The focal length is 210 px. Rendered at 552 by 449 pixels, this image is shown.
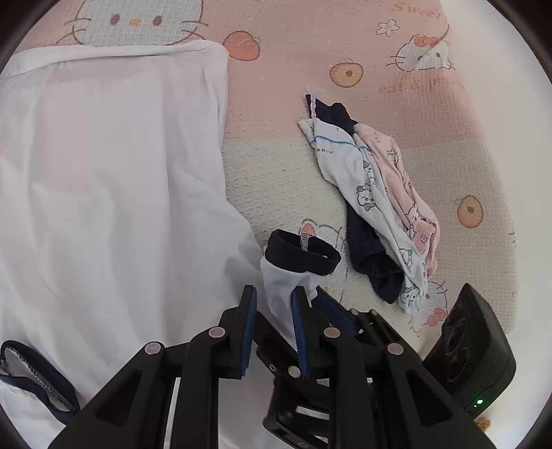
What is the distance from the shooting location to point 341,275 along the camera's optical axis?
0.233 meters

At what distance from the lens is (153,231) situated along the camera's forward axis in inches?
4.83

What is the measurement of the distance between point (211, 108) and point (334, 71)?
1.042 feet

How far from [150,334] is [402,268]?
0.956ft

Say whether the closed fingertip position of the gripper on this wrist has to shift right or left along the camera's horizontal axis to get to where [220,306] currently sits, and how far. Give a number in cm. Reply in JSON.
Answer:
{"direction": "left", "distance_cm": 3.4}

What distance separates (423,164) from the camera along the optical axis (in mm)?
327

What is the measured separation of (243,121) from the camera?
0.211 metres

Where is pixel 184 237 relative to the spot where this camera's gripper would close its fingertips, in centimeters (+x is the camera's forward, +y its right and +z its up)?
(0.1, -5.9, 3.2)

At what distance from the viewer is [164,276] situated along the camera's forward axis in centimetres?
11.7

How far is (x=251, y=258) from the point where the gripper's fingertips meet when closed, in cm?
2.6

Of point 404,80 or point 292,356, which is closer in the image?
point 292,356

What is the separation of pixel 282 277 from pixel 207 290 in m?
0.050

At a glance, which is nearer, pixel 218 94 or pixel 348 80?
pixel 218 94

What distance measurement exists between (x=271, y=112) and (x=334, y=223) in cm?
16.3

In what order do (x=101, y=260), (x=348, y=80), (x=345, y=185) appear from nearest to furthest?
(x=101, y=260) → (x=345, y=185) → (x=348, y=80)

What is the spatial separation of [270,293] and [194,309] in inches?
2.01

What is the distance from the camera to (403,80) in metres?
0.294

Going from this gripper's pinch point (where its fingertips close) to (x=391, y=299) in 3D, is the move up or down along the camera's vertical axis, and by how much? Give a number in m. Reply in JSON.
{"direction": "down", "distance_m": 0.060}

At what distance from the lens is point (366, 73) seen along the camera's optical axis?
31.8cm

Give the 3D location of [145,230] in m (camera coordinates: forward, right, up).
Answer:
(0.120, -0.084, 0.002)

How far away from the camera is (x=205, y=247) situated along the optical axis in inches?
5.36

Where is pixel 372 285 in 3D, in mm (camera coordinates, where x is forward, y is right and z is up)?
(258, 134, -71)

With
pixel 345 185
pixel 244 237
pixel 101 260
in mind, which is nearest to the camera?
pixel 101 260

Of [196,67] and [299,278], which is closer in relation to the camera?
[299,278]

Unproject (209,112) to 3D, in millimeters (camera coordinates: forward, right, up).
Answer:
(171, -61, 115)

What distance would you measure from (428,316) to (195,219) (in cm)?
47.3

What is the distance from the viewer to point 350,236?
249 mm
